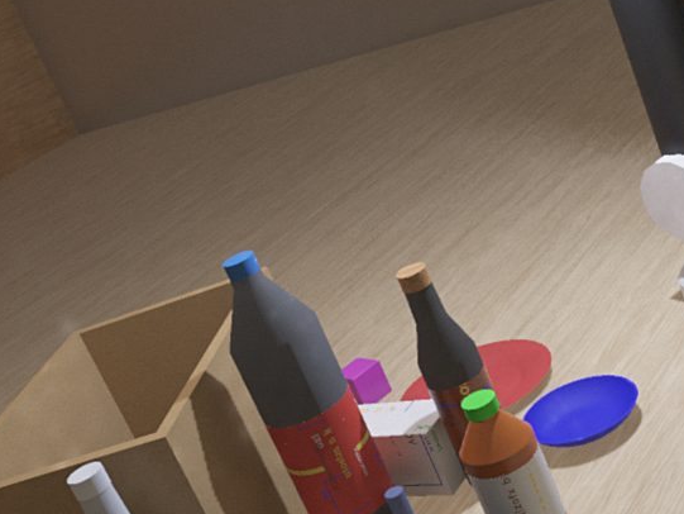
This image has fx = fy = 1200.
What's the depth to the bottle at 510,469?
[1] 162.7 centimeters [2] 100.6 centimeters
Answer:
2
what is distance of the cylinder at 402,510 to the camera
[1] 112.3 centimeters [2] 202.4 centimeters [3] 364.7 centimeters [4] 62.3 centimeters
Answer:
1
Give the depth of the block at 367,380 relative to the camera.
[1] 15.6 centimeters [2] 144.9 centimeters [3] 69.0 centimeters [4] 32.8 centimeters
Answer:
2
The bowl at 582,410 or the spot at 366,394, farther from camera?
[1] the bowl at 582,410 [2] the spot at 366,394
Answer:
2
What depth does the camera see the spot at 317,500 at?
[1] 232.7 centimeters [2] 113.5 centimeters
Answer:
2
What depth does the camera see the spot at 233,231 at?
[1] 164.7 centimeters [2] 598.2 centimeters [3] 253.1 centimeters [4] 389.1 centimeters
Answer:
3
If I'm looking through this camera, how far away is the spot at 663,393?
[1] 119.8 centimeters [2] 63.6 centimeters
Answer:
1
